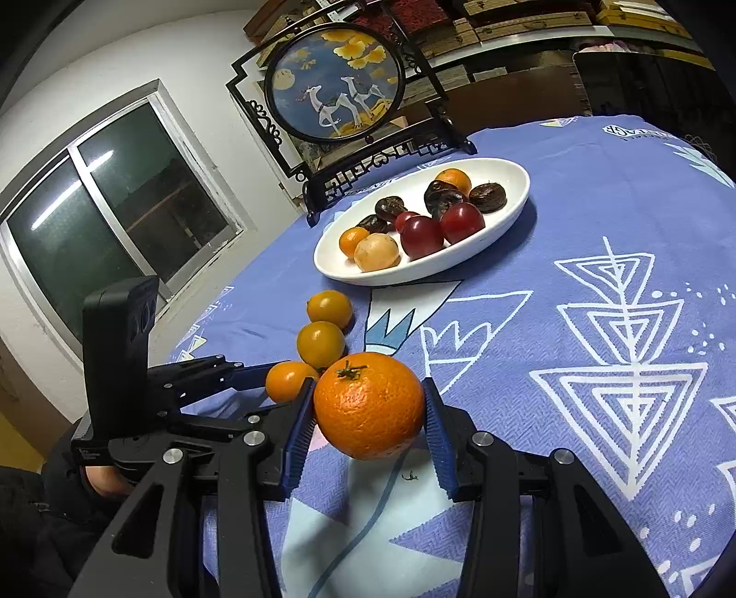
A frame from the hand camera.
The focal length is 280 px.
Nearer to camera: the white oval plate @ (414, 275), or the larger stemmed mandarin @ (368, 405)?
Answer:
larger stemmed mandarin
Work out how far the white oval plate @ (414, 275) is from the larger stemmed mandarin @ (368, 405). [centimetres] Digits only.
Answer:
14.3
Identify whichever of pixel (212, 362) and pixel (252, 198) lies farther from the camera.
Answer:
pixel (252, 198)
